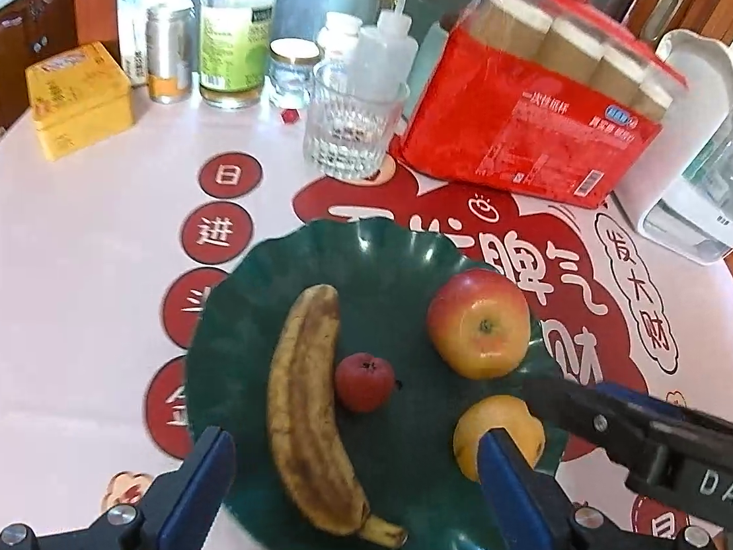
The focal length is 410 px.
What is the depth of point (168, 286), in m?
0.26
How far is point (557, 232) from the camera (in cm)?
38.8
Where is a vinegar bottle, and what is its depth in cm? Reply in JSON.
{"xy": [234, 27], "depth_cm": 28.8}
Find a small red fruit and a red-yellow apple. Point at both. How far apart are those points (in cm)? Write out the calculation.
Small red fruit: at (363, 381), depth: about 21.6 cm
Red-yellow apple: at (478, 322), depth: about 23.2 cm
Offset across the image: about 7.5 cm
Depth offset = 23.2 - 21.6 = 1.6 cm
Total distance = sqrt(offset across the image^2 + depth offset^2) = sqrt(7.5^2 + 1.6^2) = 7.7 cm
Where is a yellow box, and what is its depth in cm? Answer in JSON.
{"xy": [78, 97], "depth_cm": 27.4}
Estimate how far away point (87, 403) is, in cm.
20.6
